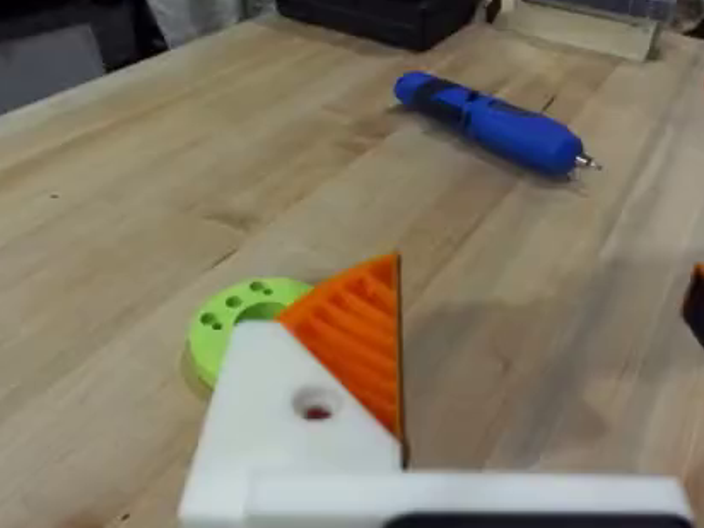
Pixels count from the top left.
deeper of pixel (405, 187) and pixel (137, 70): Pixel (137, 70)
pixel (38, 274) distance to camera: 43.9 cm
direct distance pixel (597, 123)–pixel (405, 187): 24.6 cm
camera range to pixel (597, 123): 63.2 cm
